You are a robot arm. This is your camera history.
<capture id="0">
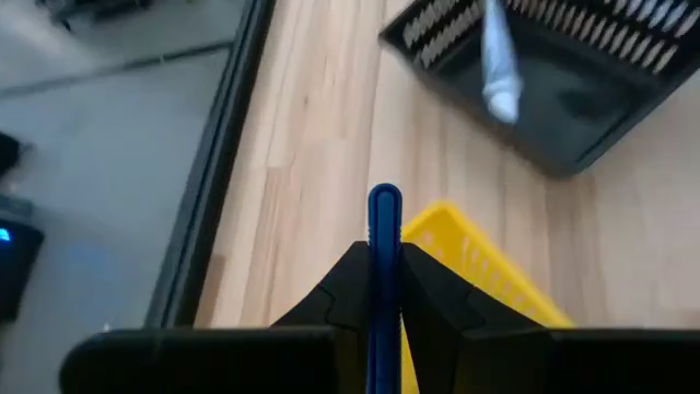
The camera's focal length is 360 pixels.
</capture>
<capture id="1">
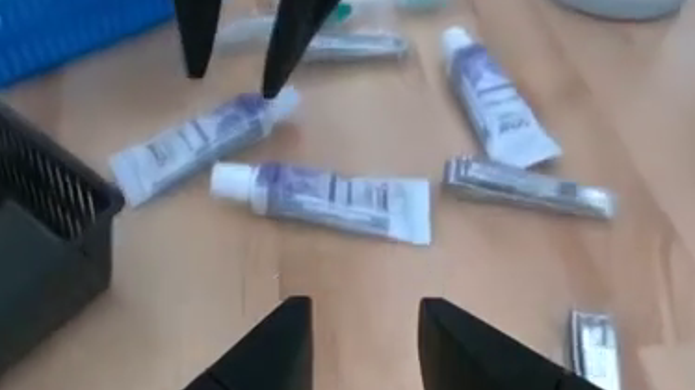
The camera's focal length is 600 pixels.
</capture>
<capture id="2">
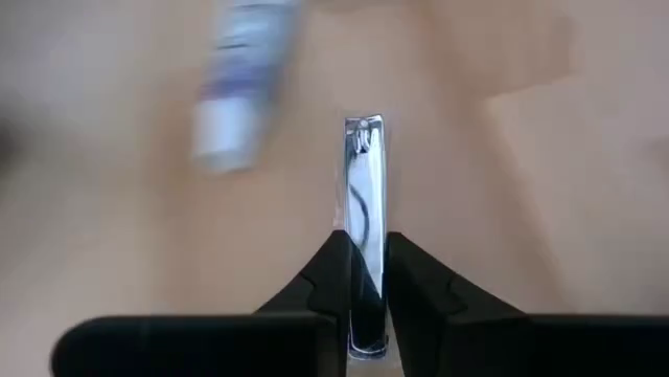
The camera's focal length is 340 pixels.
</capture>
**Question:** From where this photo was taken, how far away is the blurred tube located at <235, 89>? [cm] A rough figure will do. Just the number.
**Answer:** 14

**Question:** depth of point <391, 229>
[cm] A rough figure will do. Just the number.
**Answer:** 13

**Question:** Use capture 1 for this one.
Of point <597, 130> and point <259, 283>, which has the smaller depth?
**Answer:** point <259, 283>

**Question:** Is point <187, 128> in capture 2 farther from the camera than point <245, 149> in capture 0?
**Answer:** no

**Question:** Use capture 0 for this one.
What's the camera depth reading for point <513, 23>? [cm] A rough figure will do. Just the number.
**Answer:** 26

